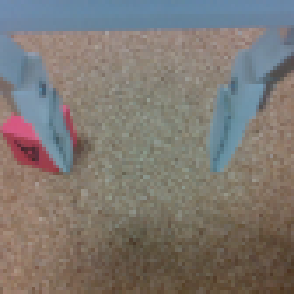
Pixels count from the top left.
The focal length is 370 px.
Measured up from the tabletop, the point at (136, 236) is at 0 mm.
